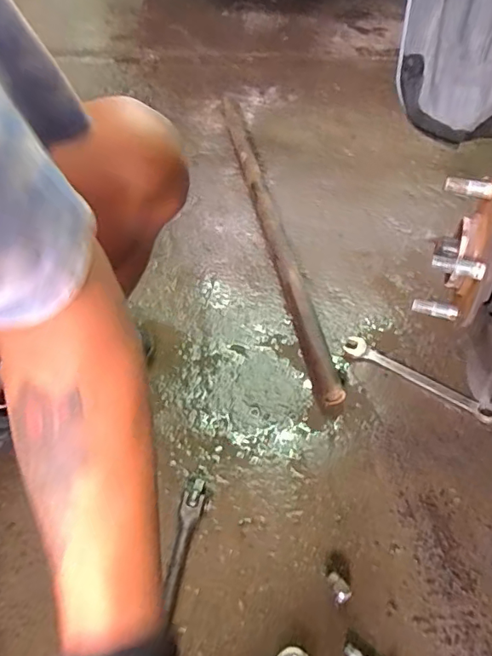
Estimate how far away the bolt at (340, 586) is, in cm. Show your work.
Edges: (332, 571), (345, 603)
True size ≈ 3.7 cm
Size in the image = √((345 − 332)² + (603 − 571)²) = 35 px
Focal length ≈ 510 px
Depth = focal length × true size / size in the image = 510 × 3.7 / 35 = 53.9 cm
